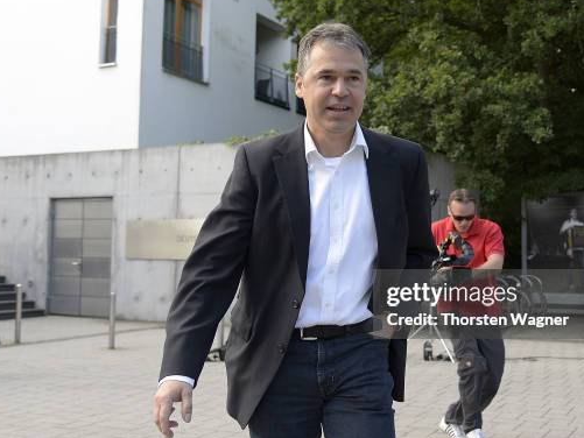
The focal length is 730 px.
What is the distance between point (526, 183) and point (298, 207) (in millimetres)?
12674

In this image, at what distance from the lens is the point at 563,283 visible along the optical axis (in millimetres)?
13424

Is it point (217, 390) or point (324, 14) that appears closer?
point (217, 390)

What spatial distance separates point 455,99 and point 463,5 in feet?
12.6

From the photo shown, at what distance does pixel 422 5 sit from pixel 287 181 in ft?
46.0

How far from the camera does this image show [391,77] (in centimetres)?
1463

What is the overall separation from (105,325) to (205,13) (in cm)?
892

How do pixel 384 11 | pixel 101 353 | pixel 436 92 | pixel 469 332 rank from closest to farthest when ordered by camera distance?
pixel 469 332 → pixel 101 353 → pixel 436 92 → pixel 384 11

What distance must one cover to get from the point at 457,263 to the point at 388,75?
33.5ft

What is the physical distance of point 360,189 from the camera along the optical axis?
2460mm

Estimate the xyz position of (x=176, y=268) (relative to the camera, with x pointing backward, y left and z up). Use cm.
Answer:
(-1427, 226, -97)

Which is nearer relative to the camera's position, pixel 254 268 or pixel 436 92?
pixel 254 268

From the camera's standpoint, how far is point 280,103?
73.2 feet

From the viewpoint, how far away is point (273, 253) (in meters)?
2.36

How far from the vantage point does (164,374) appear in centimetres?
219

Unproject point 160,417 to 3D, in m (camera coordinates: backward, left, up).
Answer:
(-2.13, 0.38, -0.58)

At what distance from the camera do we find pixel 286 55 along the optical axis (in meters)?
22.7

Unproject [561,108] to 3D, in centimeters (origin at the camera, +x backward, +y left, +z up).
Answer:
(-1516, -567, 232)

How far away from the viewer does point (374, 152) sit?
251cm

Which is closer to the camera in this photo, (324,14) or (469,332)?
(469,332)

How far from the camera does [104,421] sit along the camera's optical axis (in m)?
6.13

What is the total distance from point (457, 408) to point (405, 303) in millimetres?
3143

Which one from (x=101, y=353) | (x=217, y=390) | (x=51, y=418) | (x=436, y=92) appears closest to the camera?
(x=51, y=418)
